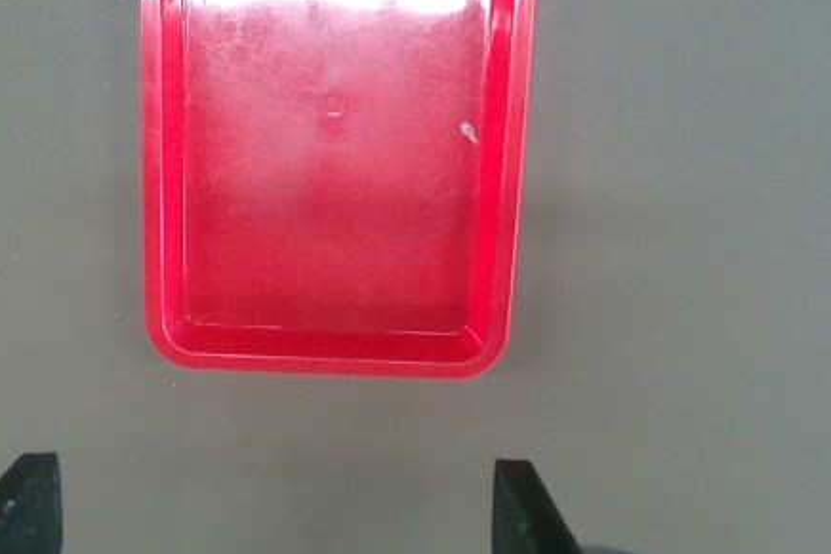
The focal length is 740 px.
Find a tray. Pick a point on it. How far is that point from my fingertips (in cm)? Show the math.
Where the fingertips would meet: at (284, 474), depth: about 16.4 cm
Tray: at (338, 42), depth: about 52.8 cm
Ahead = object depth - fingertip depth = 52.8 - 16.4 = 36.4 cm
Right of the fingertips: about 1.5 cm
Down from the fingertips: about -17.7 cm
Total distance = sqrt(ahead^2 + right^2 + down^2) = sqrt(36.4^2 + 1.5^2 + (-17.7)^2) = 40.5 cm
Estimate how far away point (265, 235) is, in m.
0.555
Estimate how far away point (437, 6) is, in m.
0.522
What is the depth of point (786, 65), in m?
0.524
